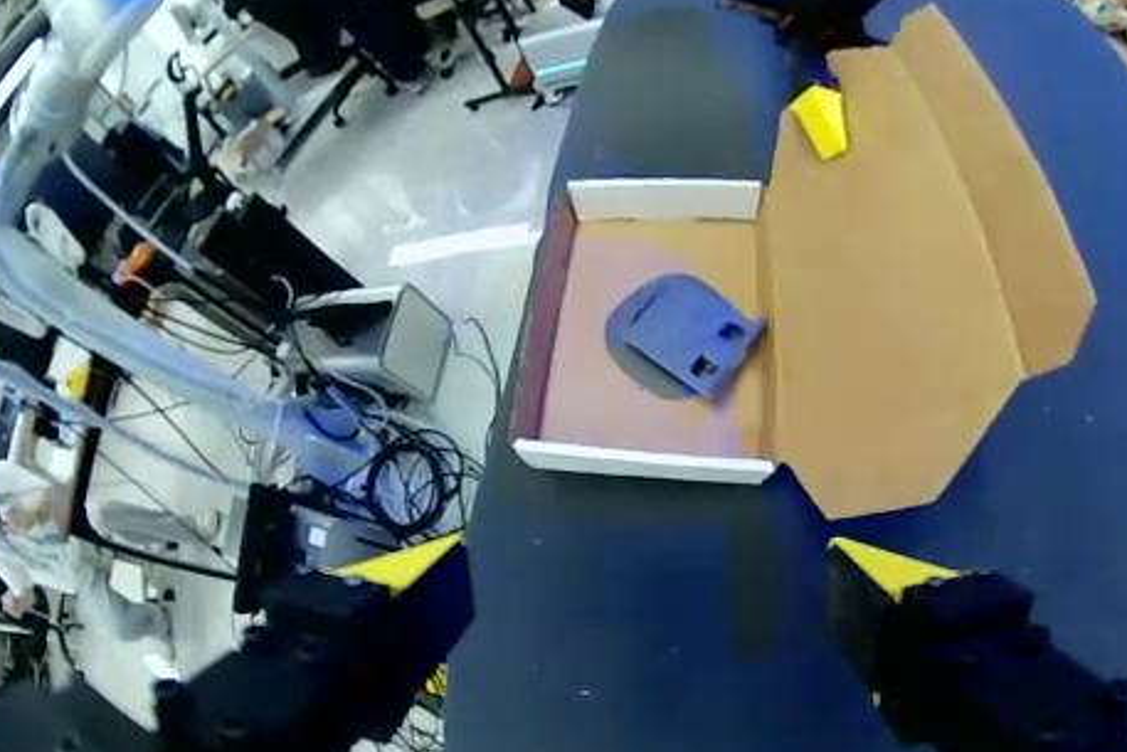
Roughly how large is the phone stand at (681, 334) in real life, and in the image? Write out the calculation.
Actual size ~ 8.0 cm
Opposite edges: (644, 387), (713, 289)
Size in pixels = sqrt((713 - 644)**2 + (387 - 289)**2) = 120 px
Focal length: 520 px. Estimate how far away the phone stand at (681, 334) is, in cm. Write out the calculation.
Depth = focal length * actual size / size in pixels = 520 * 8.0 / 120 = 34.7 cm
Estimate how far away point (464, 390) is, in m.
1.183
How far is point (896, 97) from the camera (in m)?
0.217
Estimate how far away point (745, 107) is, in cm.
43.9
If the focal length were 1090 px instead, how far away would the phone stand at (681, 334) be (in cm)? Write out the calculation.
Depth = focal length * actual size / size in pixels = 1090 * 8.0 / 120 = 72.7 cm
